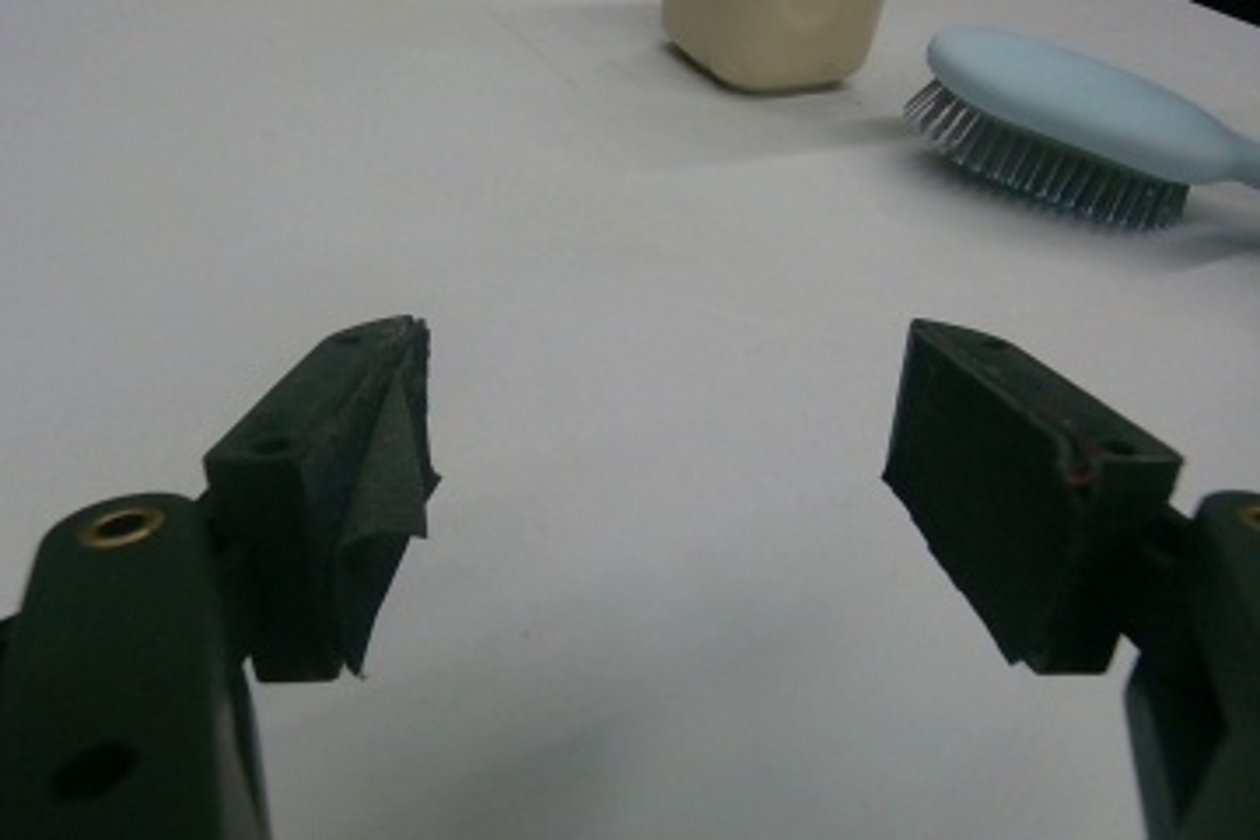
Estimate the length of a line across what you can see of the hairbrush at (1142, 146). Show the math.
Actual size ≈ 5.3 cm
Endpoints: (1113, 226), (1164, 89)
Apparent size = √((1164 − 1113)² + (226 − 89)²) = 146 px
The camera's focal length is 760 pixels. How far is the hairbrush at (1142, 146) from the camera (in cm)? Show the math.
Depth = focal length × actual size ÷ apparent size = 760 × 5.3 ÷ 146 = 27.6 cm
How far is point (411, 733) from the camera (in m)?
0.126
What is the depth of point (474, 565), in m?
0.151
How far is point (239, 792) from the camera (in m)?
0.051
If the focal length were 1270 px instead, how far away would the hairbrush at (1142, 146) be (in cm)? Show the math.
Depth = focal length × actual size ÷ apparent size = 1270 × 5.3 ÷ 146 = 46.1 cm
